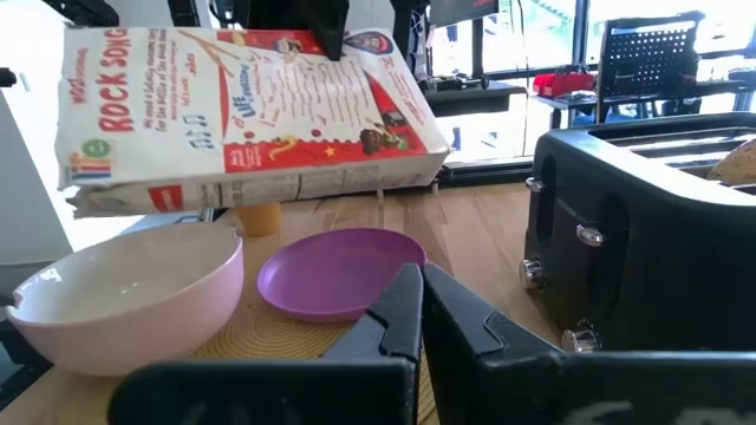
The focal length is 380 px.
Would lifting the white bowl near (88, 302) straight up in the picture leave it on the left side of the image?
yes
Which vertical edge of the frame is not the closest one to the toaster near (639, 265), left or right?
left
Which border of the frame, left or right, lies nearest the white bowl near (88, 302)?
left
